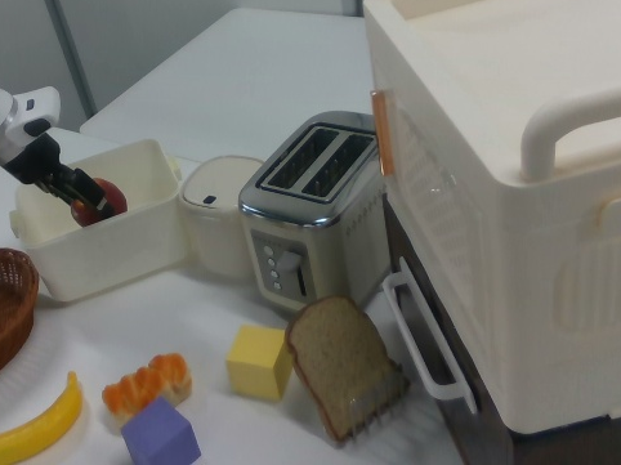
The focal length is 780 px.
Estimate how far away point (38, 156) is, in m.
1.04
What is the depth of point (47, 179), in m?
1.10
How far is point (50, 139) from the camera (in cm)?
107.0
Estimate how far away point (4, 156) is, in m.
1.02
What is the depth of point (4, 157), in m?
1.02
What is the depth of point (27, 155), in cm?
103.4
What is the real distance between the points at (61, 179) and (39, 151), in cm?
5.1
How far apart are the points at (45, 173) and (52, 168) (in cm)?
1.1
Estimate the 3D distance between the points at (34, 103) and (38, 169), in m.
0.09
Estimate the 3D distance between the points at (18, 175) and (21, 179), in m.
0.009
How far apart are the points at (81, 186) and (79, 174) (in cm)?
1.7
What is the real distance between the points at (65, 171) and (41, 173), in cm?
3.3
